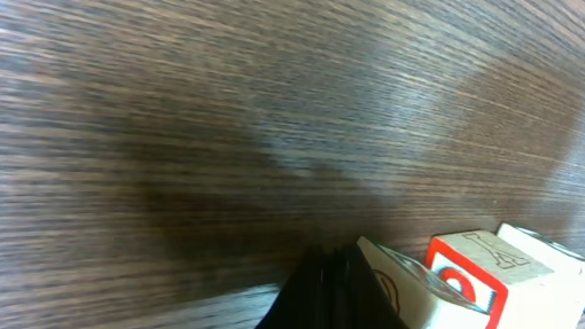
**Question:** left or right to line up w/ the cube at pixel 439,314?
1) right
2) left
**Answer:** 1

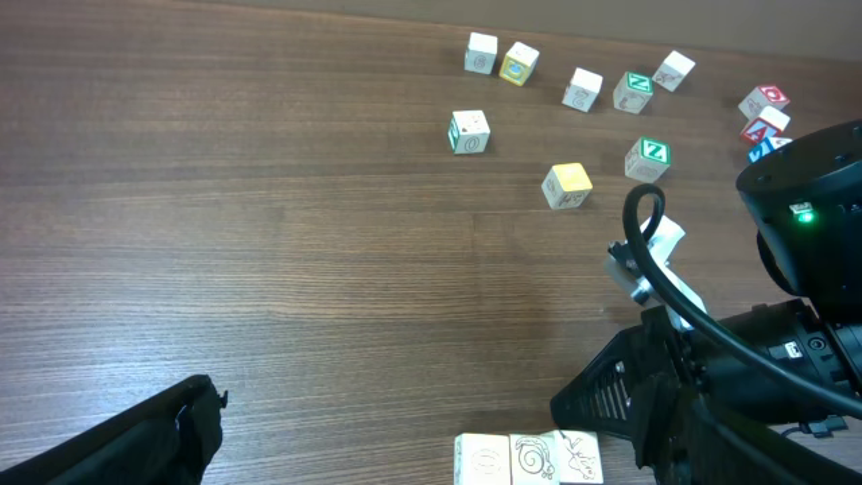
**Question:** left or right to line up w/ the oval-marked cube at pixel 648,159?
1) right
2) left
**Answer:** 1

